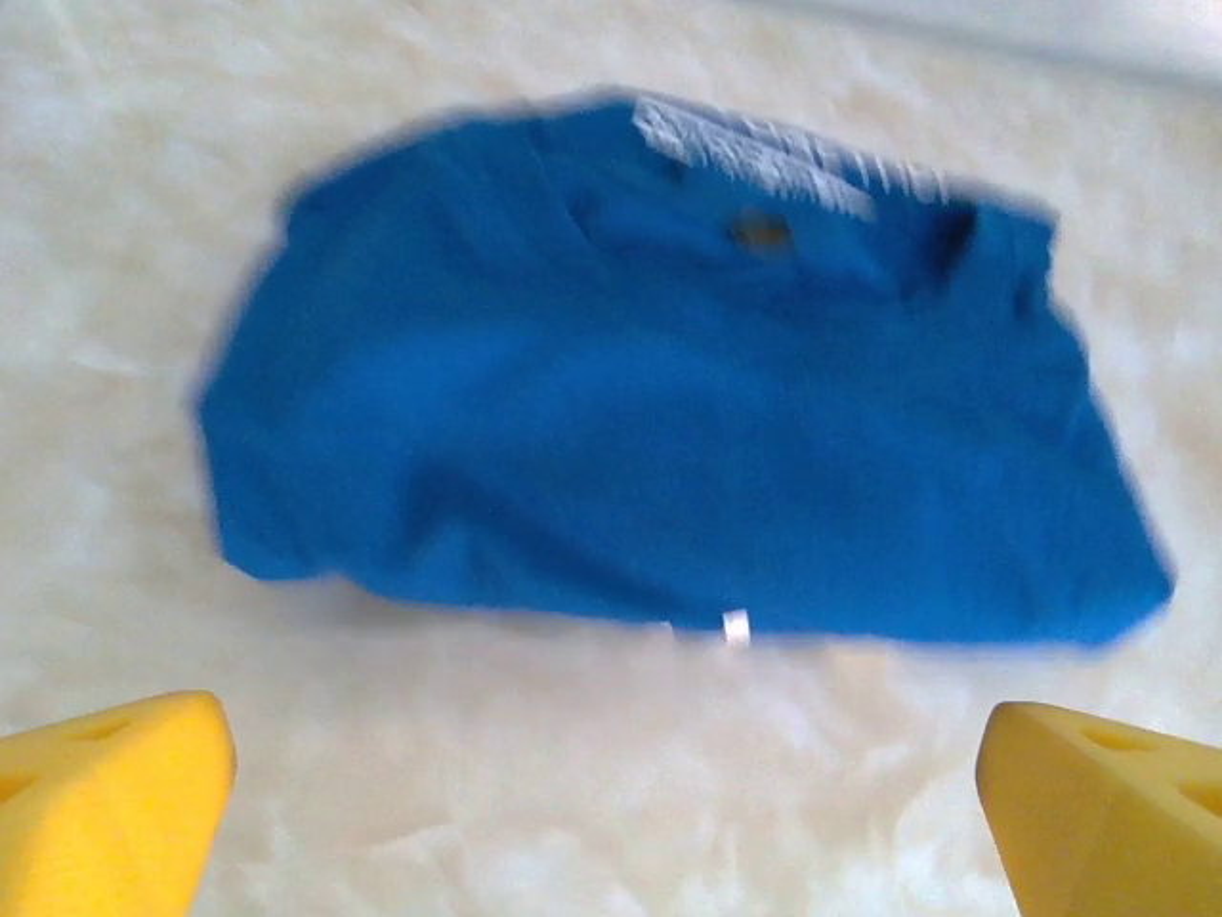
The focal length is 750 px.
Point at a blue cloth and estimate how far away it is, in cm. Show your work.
Pixel: (604, 354)
Edges: (238, 318), (1095, 403)
Apparent span = sqrt((1095 - 238)^2 + (403 - 318)^2) = 861 px
True span ≈ 23.8 cm
Distance = focal length * true span / apparent span = 750 * 23.8 / 861 = 20.7 cm
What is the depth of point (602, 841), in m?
0.19
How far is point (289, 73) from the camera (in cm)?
29.8
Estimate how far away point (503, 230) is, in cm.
20.0
